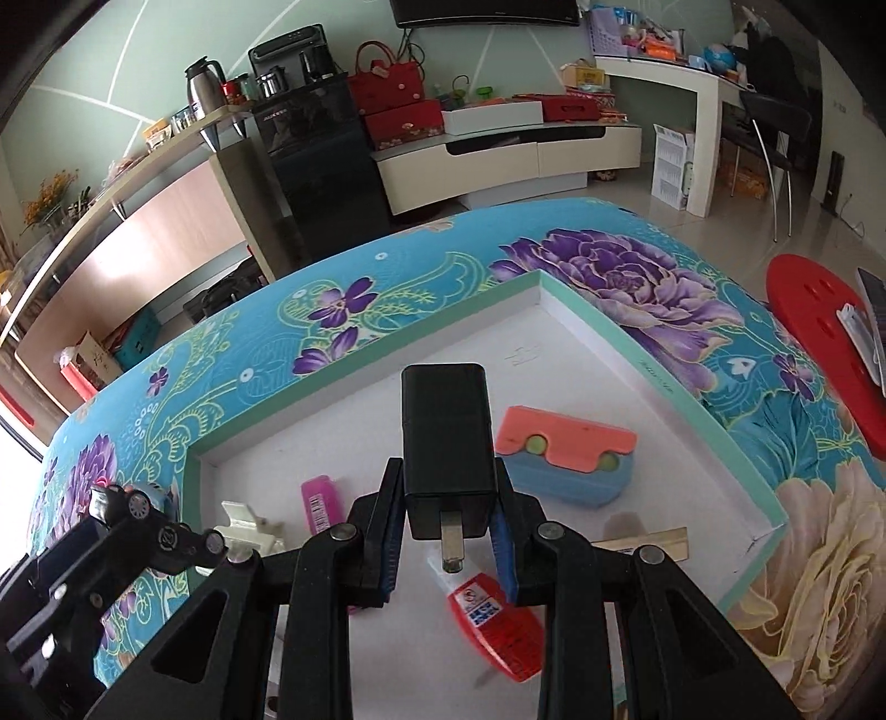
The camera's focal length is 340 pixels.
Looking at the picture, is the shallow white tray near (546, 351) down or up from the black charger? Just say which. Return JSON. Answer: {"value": "up"}
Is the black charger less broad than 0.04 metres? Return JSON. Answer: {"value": true}
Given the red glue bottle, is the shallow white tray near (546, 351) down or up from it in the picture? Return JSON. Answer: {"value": "up"}
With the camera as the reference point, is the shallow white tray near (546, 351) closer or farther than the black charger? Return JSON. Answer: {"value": "farther"}
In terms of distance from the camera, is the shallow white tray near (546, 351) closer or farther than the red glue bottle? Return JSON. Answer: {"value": "farther"}
